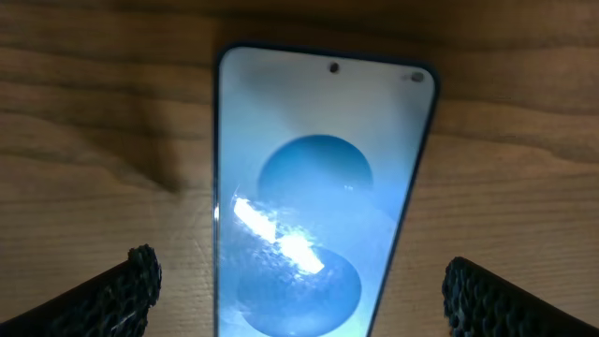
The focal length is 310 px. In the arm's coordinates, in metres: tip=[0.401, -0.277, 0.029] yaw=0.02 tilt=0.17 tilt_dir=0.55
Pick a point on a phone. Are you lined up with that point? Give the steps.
Phone: at (323, 112)
Going straight down, the gripper lands at: (290, 232)
Offset right in the picture ≈ 0.011 m
Offset up in the picture ≈ 0.046 m
Picture right, in the arm's axes = (cos(yaw), sin(yaw)) = (cos(0.02), sin(0.02)) = (1.000, 0.020)
Picture up, in the arm's axes = (-sin(yaw), cos(yaw)) = (-0.020, 1.000)
Move = offset right × picture right + offset up × picture up = 0.011 × (1.000, 0.020) + 0.046 × (-0.020, 1.000) = (0.010, 0.046) m
Target = tip + move = (0.401, -0.277) + (0.010, 0.046) = (0.411, -0.231) m
Length of the move = √(0.010² + 0.046²) = 0.047 m
Lined up (within 0.02 m)? 0.047 ≥ 0.02, so no
